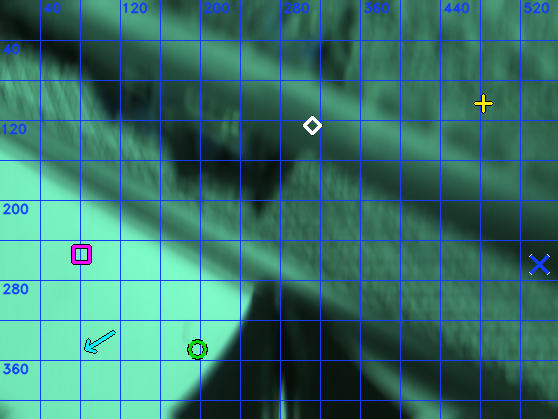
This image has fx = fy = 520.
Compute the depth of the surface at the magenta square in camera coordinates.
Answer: 21.2 cm
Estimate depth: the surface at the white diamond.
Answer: 9.0 cm
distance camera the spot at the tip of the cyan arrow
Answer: 20.3 cm
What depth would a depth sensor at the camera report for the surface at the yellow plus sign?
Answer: 20.9 cm
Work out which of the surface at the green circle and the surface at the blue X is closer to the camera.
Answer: the surface at the blue X
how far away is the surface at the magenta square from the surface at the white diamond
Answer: 15.3 cm
